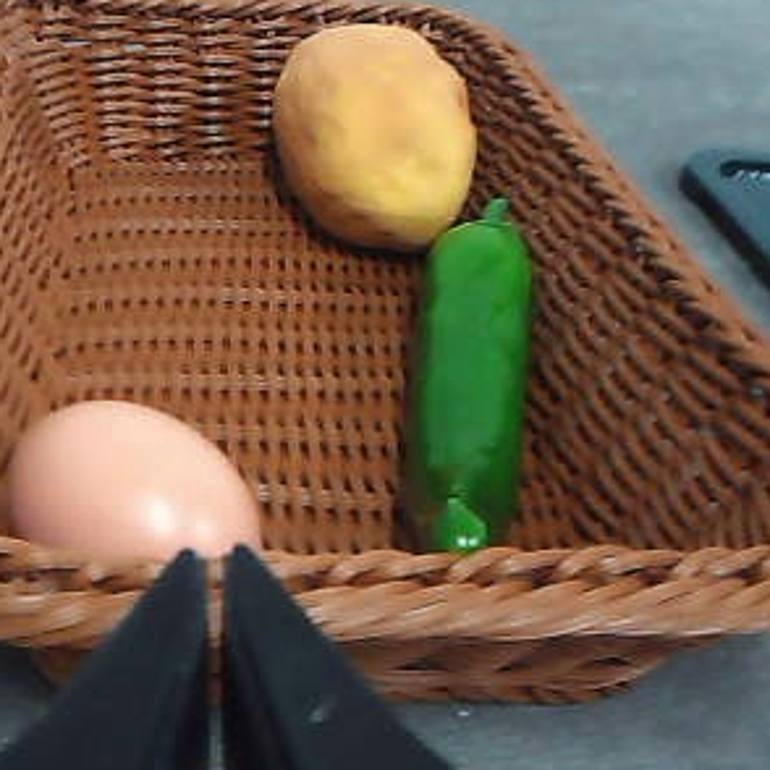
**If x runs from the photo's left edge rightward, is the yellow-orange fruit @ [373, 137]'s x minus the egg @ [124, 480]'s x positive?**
yes

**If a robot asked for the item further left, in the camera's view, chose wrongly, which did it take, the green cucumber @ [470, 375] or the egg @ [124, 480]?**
the green cucumber

